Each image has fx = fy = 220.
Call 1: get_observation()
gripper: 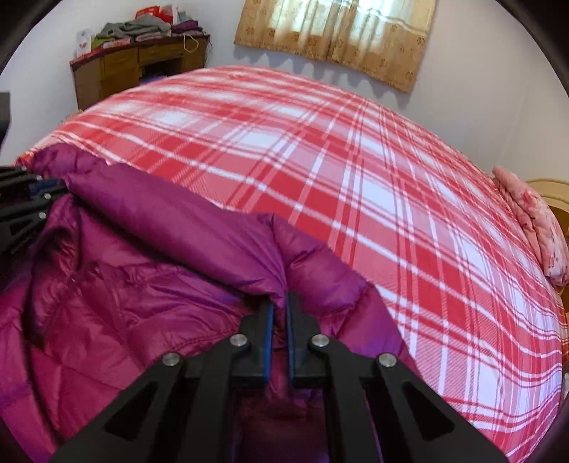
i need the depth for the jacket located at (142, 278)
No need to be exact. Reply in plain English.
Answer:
5 in from the camera.
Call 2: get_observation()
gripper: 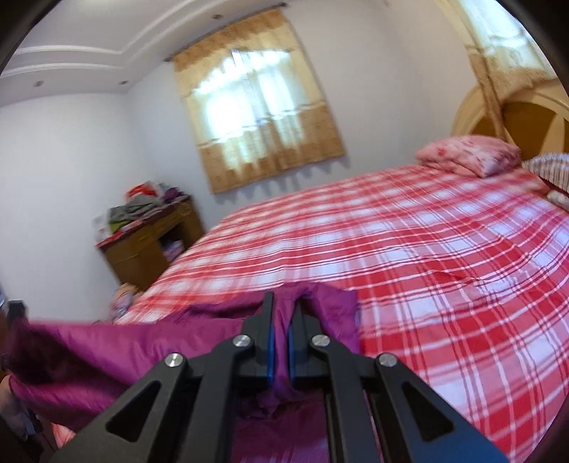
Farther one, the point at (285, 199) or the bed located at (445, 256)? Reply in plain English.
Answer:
It would be the point at (285, 199).
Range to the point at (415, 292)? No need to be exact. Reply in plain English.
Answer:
Close to 13 in.
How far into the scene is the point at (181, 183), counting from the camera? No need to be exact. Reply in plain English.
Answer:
Close to 100 in.
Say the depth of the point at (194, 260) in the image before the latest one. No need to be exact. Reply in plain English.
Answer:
I'd estimate 5 in.
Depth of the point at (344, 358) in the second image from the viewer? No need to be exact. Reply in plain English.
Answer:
3 in, roughly.
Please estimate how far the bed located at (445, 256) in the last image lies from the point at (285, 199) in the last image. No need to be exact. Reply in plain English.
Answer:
roughly 43 in
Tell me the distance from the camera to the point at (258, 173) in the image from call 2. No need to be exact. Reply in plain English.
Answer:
About 88 in from the camera.
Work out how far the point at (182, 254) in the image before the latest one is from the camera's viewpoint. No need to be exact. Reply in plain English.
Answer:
The depth is 5 in.
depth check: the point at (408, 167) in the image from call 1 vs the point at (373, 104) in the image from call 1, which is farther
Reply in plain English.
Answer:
The point at (373, 104) in the image from call 1 is the more distant one.
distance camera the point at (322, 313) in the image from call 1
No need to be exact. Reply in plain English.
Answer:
Somewhere near 5 in.
